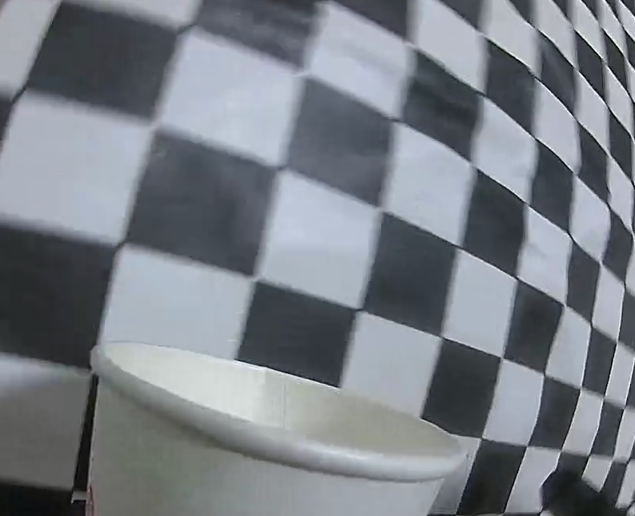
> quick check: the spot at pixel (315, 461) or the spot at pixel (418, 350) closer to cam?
the spot at pixel (315, 461)
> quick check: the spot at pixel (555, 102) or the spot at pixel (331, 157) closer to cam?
the spot at pixel (331, 157)
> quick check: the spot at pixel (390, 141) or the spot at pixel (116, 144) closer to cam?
the spot at pixel (116, 144)
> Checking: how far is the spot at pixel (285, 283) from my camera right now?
approximately 17.9 cm
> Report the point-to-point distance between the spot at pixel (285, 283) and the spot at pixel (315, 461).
approximately 12.2 cm
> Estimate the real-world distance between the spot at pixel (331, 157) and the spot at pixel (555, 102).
approximately 18.6 cm
